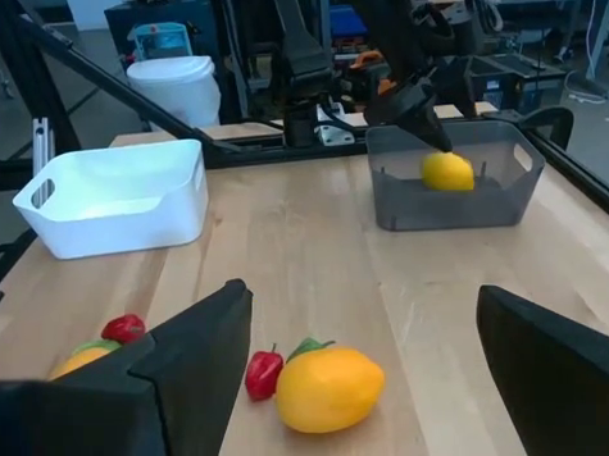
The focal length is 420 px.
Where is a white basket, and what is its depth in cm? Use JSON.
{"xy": [103, 195], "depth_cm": 57.5}
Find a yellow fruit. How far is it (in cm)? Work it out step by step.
Position in the image: (331, 379)
Endpoints: (276, 390), (381, 390)
Size in pixels = 381 - 276 = 105 px
True size ≈ 7.5 cm
Distance = focal length × true size / size in pixels = 420 × 7.5 / 105 = 30.0 cm
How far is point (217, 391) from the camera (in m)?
0.079
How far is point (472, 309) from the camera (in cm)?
39.5
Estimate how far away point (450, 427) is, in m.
0.304
